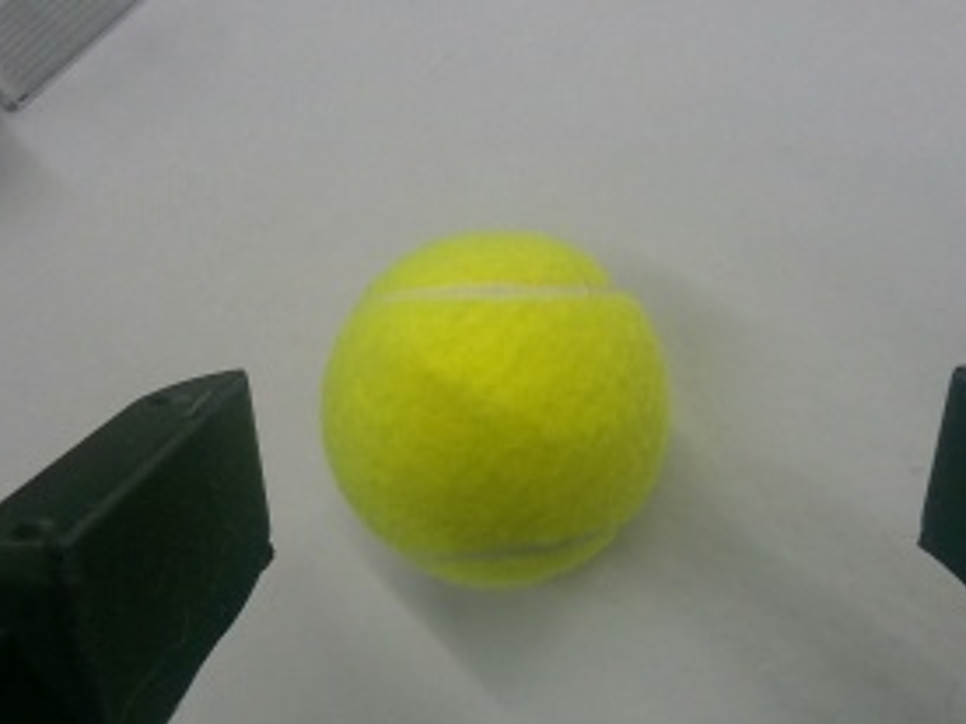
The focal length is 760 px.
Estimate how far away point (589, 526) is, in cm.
12.7
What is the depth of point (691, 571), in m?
0.153
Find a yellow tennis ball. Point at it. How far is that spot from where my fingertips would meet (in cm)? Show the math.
Where the fingertips would meet: at (601, 463), depth ≈ 11.2 cm
Yellow tennis ball: at (495, 403), depth ≈ 11.5 cm
Forward = object depth − fingertip depth = 11.5 − 11.2 = 0.3 cm
Right of the fingertips ≈ -1.6 cm
Down from the fingertips ≈ -0.9 cm
Distance = √(forward² + right² + down²) = √(0.3² + (-1.6)² + (-0.9)²) = 1.9 cm
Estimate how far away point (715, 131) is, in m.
0.206
